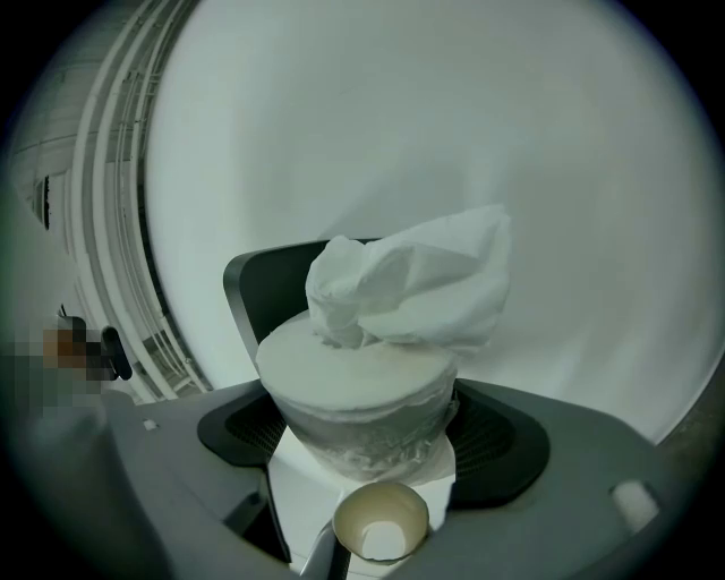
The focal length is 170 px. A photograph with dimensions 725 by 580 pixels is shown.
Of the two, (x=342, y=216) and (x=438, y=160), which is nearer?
(x=438, y=160)

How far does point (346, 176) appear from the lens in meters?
0.10

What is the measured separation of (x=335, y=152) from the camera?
9.4 cm

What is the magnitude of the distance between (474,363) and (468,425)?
6.7cm

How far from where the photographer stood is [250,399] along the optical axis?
6.3 cm

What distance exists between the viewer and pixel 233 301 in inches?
3.36

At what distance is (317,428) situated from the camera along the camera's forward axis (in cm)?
6.6

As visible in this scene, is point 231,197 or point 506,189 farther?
point 231,197

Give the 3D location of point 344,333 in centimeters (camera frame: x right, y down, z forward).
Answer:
(-0.9, 2.1, 8.0)

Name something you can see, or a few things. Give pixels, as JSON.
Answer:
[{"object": "fresh roll", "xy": [356, 390]}, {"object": "black plastic holder", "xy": [259, 298]}]

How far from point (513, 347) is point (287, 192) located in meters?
0.21

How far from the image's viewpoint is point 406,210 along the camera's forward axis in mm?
97

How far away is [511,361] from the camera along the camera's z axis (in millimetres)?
108

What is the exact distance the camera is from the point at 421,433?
69 mm

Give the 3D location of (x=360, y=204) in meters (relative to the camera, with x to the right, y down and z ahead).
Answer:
(-0.002, -0.056, 0.103)

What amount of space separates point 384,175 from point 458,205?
4.7 centimetres

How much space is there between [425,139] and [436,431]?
16.5 centimetres

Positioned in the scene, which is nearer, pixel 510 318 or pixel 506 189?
pixel 506 189
